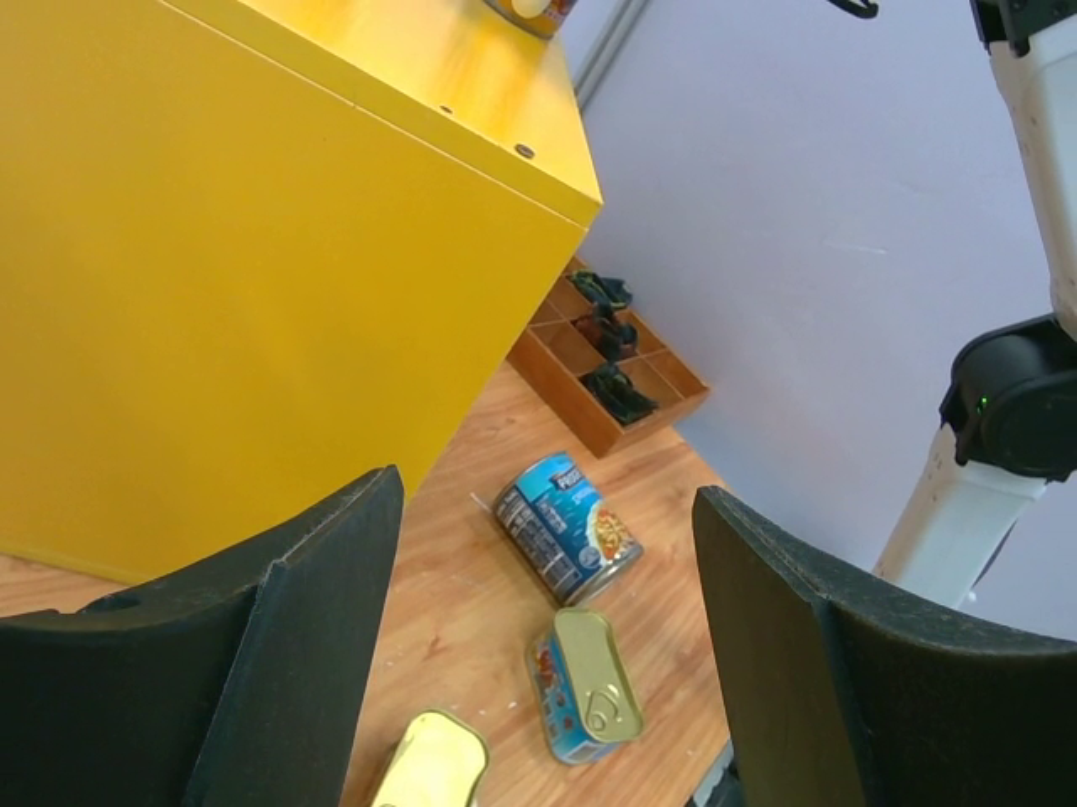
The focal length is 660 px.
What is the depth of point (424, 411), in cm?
31.9
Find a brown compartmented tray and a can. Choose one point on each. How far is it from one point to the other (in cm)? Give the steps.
Brown compartmented tray: pixel (551, 353), depth ≈ 76.5 cm
Can: pixel (551, 511), depth ≈ 54.6 cm
Offset across the image ≈ 14.9 cm
Depth offset = 76.5 - 54.6 = 21.9 cm
Total distance = √(offset across the image² + depth offset²) = √(14.9² + 21.9²) = 26.5 cm
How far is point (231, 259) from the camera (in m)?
0.26
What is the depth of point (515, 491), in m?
0.56
